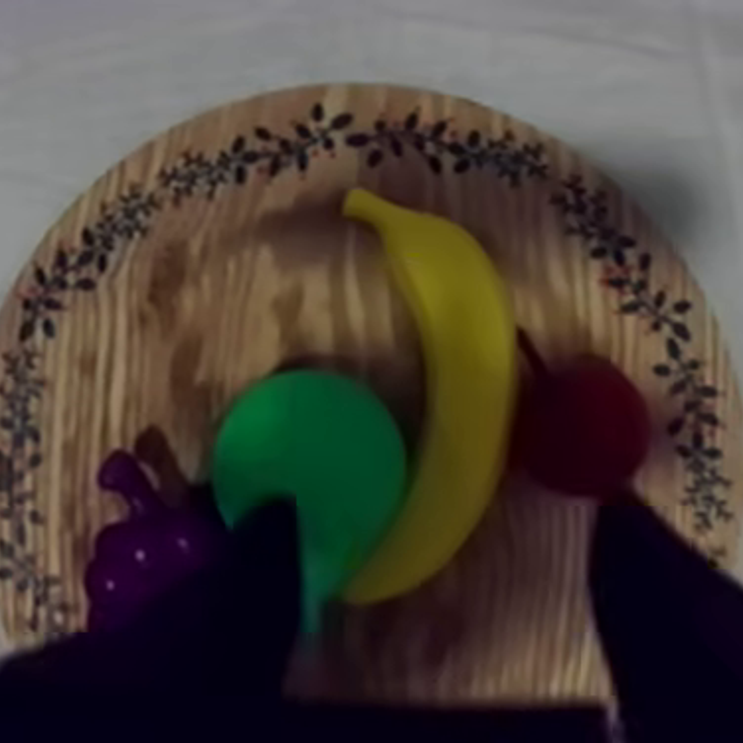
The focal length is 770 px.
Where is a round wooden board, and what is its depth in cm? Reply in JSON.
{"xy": [364, 149], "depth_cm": 28.2}
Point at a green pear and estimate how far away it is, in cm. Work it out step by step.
Position in the image: (309, 459)
Endpoints: (249, 387), (369, 551)
Size in pixels = sqrt((369 - 249)^2 + (551 - 387)^2) = 203 px
Actual size ≈ 6.7 cm
Depth = focal length * actual size / size in pixels = 770 * 6.7 / 203 = 25.4 cm
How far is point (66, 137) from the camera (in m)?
0.27
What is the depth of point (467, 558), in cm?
28.6
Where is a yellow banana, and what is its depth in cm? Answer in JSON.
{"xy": [453, 364], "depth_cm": 26.1}
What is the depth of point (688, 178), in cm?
30.5
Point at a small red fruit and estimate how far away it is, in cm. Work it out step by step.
Position in the image: (581, 425)
Endpoints: (518, 407), (649, 446)
Size in pixels = sqrt((649 - 518)^2 + (446 - 407)^2) = 137 px
Actual size ≈ 4.8 cm
Depth = focal length * actual size / size in pixels = 770 * 4.8 / 137 = 27.0 cm
